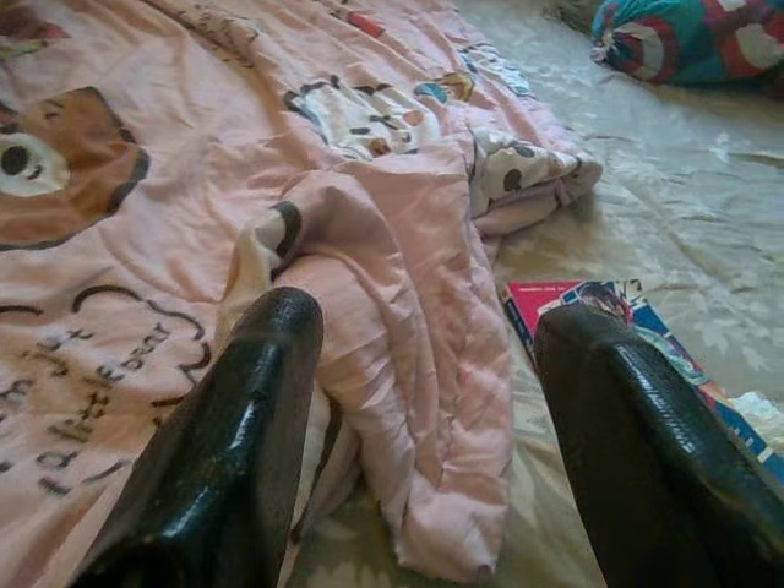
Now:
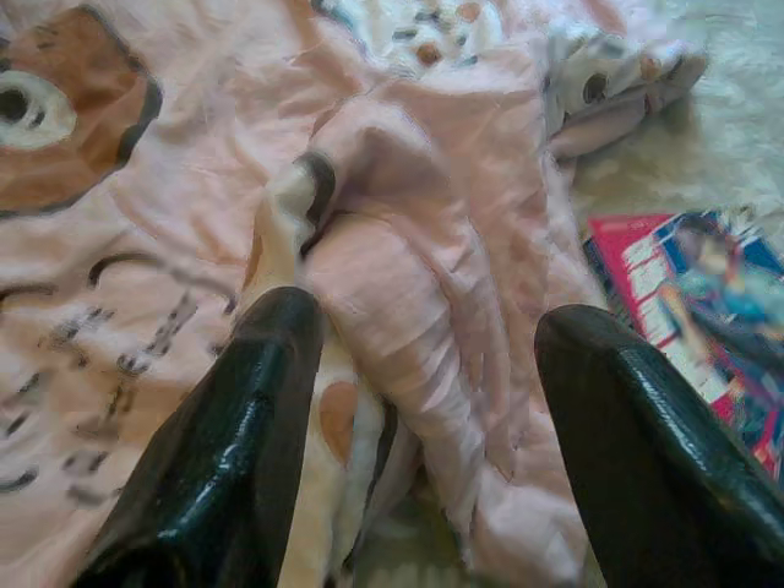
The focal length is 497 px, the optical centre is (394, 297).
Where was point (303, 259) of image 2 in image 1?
[272, 280]
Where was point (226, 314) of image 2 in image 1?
[195, 340]
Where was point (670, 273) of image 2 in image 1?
hidden
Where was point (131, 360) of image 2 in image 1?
[108, 372]
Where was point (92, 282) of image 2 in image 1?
[75, 307]
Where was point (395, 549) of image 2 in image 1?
[334, 549]
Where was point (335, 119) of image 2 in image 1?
[301, 183]
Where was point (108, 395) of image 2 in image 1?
[84, 401]
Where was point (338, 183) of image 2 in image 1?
[304, 225]
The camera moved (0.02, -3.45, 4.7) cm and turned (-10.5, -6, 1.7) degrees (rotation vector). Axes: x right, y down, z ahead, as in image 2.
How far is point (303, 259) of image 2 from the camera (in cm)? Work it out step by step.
Same point in image 1: (272, 280)
Lens distortion: small
Corrected for the turn = (272, 280) rotated by (10.5, 6, -1.7) degrees = (322, 191)
Disparity in y = 191 - 259 = -68 px
Pixels from centre = 191 - 297 = -106 px
Depth = (focal length · move down - pixels from centre · move ahead) / disparity = (497 · (-3.45) - (-106) · 4.7) / (-68) = (-1714.65 - (-498.2)) / (-68) = -1216.45 / (-68) = 17.9 cm
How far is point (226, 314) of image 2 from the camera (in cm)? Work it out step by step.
Same point in image 1: (195, 340)
Lens distortion: small
Corrected for the turn = (195, 340) rotated by (10.5, 6, -1.7) degrees = (253, 254)
Disparity in y = 254 - 314 = -60 px
Pixels from centre = 254 - 297 = -43 px
Depth = (focal length · move down - pixels from centre · move ahead) / disparity = (497 · (-3.45) - (-43) · 4.7) / (-60) = (-1714.65 - (-202.1)) / (-60) = -1512.55 / (-60) = 25.2 cm
